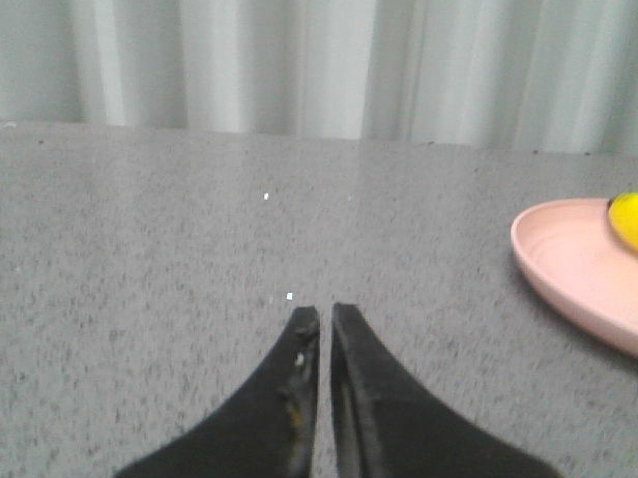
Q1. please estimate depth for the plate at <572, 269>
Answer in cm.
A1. 35.3cm

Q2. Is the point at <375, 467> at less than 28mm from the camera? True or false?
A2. false

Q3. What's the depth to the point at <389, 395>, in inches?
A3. 3.0in

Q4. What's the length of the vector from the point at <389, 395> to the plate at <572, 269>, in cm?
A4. 32.2cm

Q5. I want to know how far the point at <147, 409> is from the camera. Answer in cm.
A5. 22.3cm

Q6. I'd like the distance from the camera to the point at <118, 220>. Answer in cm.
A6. 39.4cm

